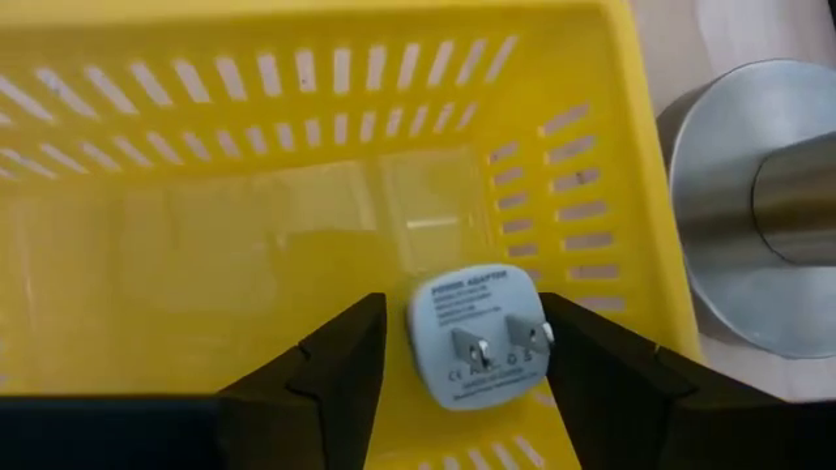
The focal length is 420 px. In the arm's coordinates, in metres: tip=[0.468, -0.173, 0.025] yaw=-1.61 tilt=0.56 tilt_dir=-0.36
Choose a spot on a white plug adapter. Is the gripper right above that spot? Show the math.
White plug adapter: pixel (473, 332)
Going straight down, the gripper lands at: (462, 308)
Offset right in the picture ≈ -0.007 m (measured in the arm's xy plane; from this camera angle, the point appears right of the landing spot)
Offset up in the picture ≈ -0.004 m
Picture right, in the arm's axes = (cos(yaw), sin(yaw)) = (cos(-1.61), sin(-1.61)) = (-0.039, -0.999)
Picture up, in the arm's axes = (-sin(yaw), cos(yaw)) = (0.999, -0.039)
Move = offset right × picture right + offset up × picture up = -0.007 × (-0.039, -0.999) + (-0.004) × (0.999, -0.039) = (-0.004, 0.007) m
New position = tip + move = (0.468, -0.173) + (-0.004, 0.007) = (0.464, -0.166) m
Length of the move = √((-0.004)² + 0.007²) = 0.008 m
Lined up (within 0.02 m)? 0.008 < 0.02, so yes
